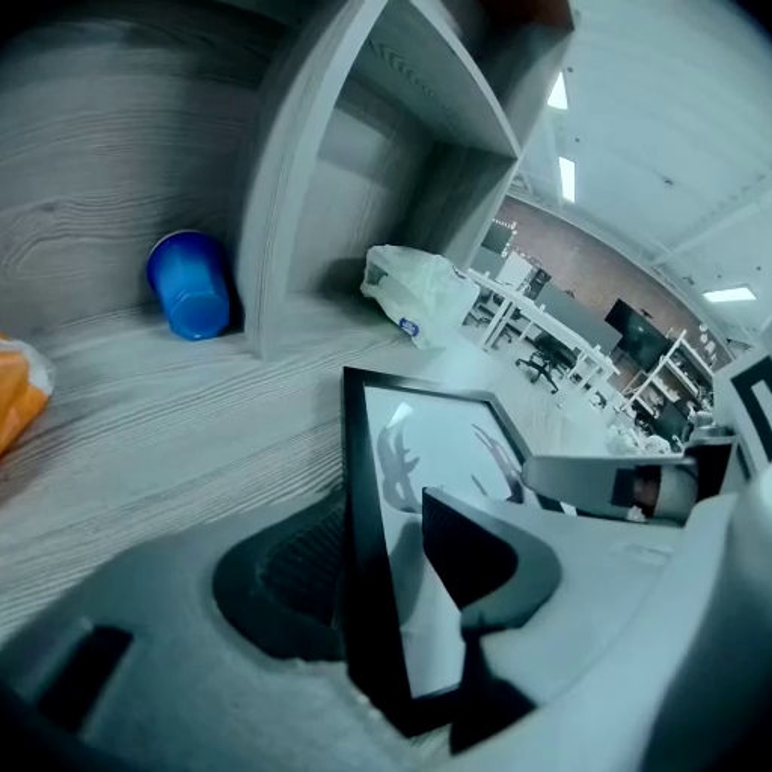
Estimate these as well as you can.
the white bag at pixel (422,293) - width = 3.6 inches
